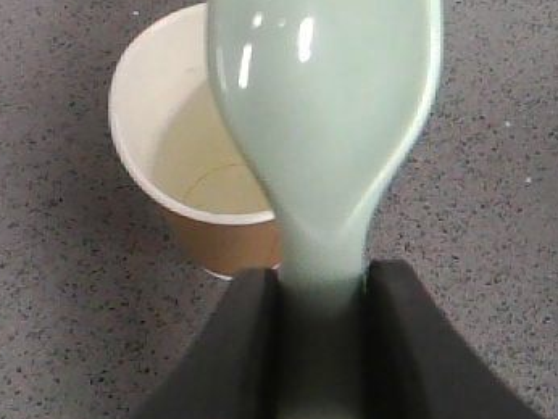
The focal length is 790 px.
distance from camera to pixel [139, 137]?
29.0 cm.

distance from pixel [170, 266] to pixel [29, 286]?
6.4 cm.

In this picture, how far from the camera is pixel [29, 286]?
38.0 cm.

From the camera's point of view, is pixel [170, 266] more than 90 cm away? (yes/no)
No.

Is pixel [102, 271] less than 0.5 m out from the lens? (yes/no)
Yes.

